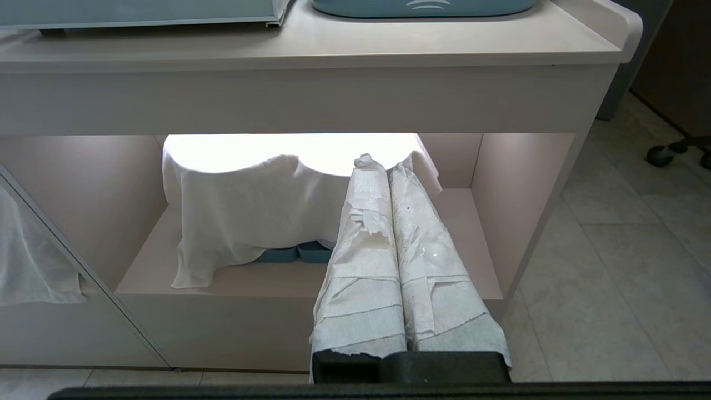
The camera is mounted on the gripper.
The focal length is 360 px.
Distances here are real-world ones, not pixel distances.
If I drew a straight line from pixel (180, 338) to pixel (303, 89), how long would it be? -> 76 cm.
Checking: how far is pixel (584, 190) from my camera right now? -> 151 cm.
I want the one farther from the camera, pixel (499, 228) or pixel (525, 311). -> Pixel (525, 311).
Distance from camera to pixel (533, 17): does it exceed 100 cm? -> No.
